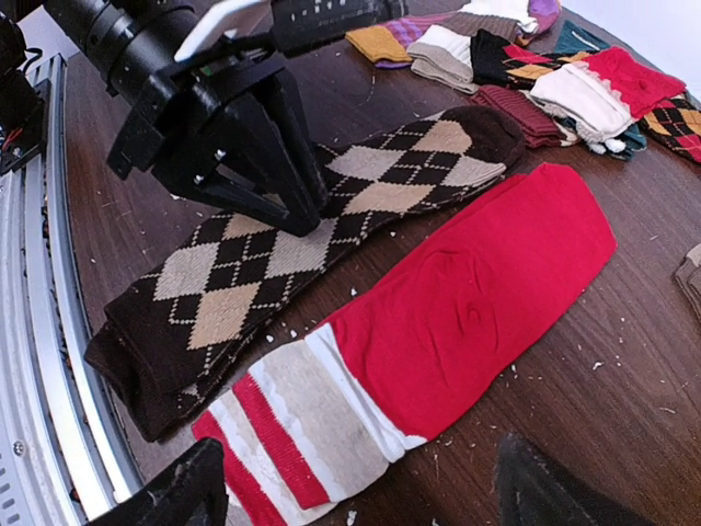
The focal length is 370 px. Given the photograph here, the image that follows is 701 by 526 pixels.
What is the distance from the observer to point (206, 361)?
7.03 inches

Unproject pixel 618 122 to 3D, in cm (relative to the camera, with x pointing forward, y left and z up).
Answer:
(24.0, -21.7, 11.4)

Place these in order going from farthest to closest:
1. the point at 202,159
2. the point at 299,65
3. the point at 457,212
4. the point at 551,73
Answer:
the point at 299,65 → the point at 551,73 → the point at 457,212 → the point at 202,159

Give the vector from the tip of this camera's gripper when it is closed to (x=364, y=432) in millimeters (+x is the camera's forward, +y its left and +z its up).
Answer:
(67, -2, -24)

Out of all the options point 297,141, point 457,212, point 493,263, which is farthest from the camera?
point 457,212

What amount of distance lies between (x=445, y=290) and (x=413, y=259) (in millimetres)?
28

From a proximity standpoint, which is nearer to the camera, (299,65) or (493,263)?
(493,263)

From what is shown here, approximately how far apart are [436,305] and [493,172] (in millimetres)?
101

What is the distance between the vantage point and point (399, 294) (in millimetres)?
198

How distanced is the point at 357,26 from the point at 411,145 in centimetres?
13.8

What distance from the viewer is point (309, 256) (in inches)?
8.25

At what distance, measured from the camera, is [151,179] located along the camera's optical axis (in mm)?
258

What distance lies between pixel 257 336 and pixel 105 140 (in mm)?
259

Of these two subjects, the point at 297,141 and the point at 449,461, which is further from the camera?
the point at 297,141

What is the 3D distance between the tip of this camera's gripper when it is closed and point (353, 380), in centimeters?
7.9

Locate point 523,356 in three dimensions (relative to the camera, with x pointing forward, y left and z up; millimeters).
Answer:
(186, -92, -53)

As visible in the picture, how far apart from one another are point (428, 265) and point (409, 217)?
4.3cm

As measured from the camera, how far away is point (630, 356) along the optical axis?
18.0 cm

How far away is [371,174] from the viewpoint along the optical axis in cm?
23.8

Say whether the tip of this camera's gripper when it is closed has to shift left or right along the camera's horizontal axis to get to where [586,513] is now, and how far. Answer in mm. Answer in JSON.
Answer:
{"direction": "right", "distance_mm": 42}

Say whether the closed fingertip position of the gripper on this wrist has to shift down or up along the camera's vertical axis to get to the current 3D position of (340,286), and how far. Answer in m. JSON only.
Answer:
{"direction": "up", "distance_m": 0.040}

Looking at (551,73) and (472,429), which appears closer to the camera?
(472,429)

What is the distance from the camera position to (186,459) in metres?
0.076

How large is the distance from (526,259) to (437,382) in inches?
3.64

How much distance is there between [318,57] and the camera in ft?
1.079

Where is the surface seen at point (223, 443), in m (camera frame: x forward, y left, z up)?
(0.161, 0.065, -0.090)

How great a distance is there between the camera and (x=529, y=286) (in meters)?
0.198
